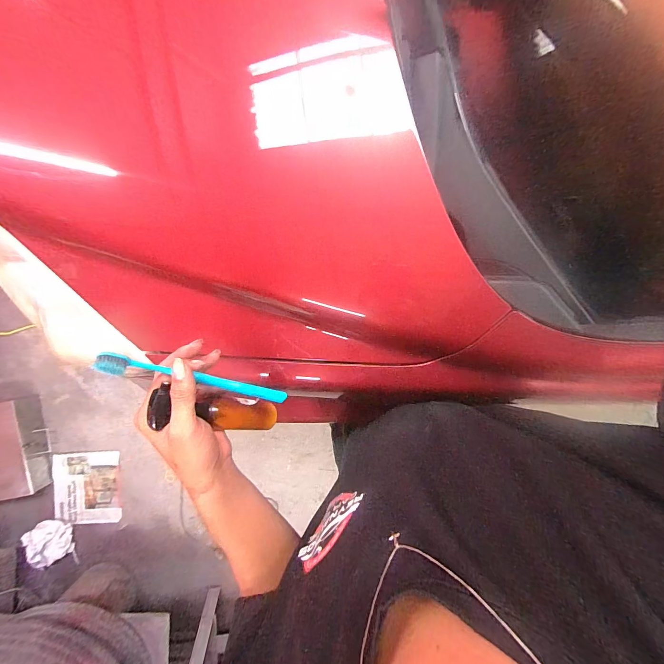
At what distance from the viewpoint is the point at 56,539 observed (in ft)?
4.103

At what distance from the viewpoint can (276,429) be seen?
145.7 centimetres

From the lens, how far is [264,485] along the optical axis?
141.3cm

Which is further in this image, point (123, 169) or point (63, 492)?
point (63, 492)

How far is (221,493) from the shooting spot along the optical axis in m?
0.325

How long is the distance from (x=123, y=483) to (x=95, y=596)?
1.227 ft

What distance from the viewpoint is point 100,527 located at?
4.355ft

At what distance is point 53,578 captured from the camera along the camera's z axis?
1218 millimetres

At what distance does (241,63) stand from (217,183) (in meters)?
0.890

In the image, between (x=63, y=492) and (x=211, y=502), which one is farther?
(x=63, y=492)

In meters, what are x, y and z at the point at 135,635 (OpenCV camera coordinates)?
(-0.595, 0.921, 0.988)

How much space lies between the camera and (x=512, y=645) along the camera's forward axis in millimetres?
143

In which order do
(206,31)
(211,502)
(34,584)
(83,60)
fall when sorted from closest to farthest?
1. (211,502)
2. (83,60)
3. (34,584)
4. (206,31)

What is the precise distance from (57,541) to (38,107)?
1469 mm

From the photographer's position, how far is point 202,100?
1.751m

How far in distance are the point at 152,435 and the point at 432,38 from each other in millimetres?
484

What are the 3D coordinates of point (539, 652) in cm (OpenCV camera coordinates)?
(8.6, 13.3, 13.6)

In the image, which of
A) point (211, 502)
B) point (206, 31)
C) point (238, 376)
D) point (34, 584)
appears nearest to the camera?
point (211, 502)

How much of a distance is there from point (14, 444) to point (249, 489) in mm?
1438

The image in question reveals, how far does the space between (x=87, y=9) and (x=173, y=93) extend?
0.396 m

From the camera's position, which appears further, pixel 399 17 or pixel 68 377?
pixel 68 377

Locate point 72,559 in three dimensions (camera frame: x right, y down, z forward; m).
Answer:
(-1.008, 0.882, 1.266)

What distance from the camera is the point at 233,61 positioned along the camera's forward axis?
1.963m
